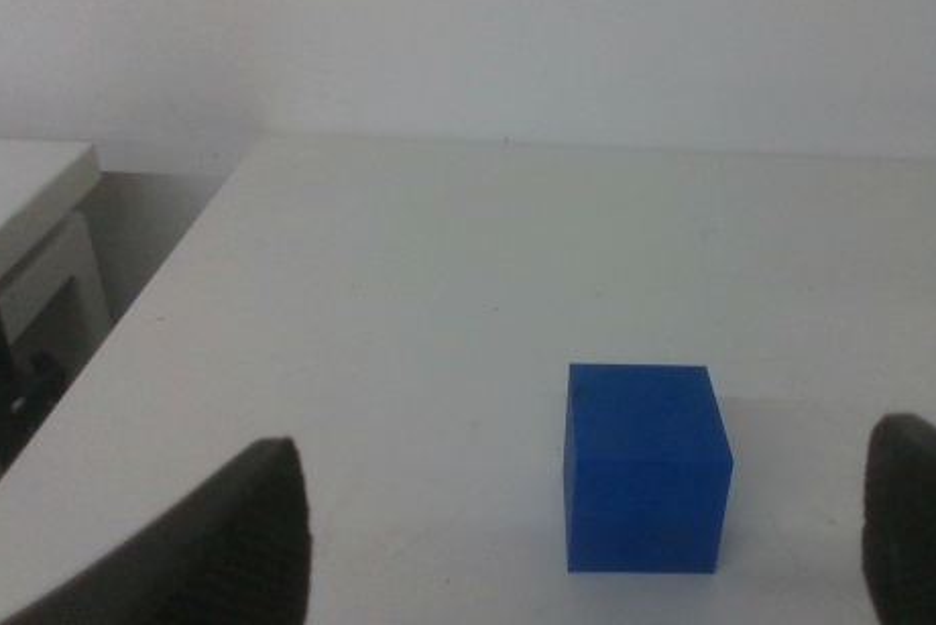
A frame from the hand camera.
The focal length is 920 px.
Which way is the blue cube from the gripper, left or right? -> right
What's the along-axis gap between the gripper tips and the blue cube? -> 146 mm
